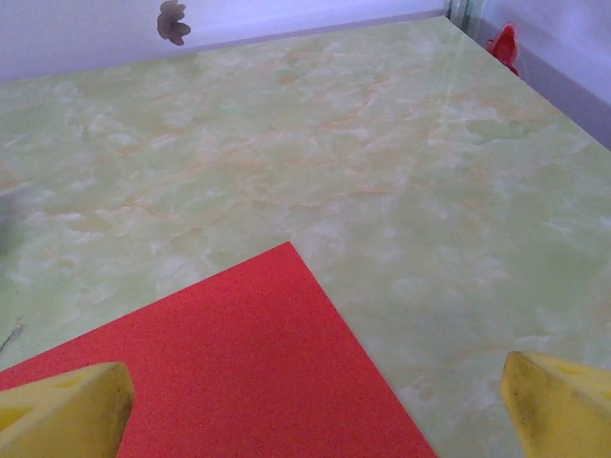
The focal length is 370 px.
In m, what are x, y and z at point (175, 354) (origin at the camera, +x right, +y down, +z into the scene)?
(-0.060, 0.057, 0.168)

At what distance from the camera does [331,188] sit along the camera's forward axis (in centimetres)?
23.5

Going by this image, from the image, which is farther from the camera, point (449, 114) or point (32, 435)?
point (449, 114)

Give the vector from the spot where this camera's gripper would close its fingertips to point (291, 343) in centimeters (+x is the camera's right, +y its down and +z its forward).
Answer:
(-0.9, 1.5, 7.6)

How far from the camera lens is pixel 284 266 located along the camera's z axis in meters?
0.20

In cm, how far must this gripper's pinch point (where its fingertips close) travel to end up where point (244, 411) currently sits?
7.4

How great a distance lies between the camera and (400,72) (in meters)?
0.33

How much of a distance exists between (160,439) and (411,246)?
14.7cm

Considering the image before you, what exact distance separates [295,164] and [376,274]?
0.10 m

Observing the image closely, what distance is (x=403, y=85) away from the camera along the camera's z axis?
31.5 cm

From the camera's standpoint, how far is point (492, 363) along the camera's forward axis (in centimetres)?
15.8

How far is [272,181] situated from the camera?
242mm

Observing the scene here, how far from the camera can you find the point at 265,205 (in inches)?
8.99

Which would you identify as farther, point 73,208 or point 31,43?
point 31,43

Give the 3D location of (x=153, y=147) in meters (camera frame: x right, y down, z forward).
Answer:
(-0.115, -0.061, 0.275)

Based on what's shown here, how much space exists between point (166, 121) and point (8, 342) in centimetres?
18.8

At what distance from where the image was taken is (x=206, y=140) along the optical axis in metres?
0.28

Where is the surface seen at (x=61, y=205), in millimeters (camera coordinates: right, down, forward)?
(-159, -16, 238)

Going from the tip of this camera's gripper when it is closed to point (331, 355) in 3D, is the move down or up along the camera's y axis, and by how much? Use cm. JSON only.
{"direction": "down", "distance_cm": 1.9}

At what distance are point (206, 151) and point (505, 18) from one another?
1.106 feet

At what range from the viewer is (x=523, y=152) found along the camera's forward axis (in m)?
0.25

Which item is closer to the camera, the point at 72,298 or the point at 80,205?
the point at 72,298

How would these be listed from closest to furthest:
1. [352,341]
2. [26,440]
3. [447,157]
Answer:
[26,440], [352,341], [447,157]

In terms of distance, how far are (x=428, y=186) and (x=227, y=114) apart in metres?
0.17

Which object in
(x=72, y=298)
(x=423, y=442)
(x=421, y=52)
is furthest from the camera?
(x=421, y=52)

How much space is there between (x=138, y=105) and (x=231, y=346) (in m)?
0.24

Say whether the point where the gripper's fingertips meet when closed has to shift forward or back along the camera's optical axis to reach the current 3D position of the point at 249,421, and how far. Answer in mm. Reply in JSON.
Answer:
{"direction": "forward", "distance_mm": 55}
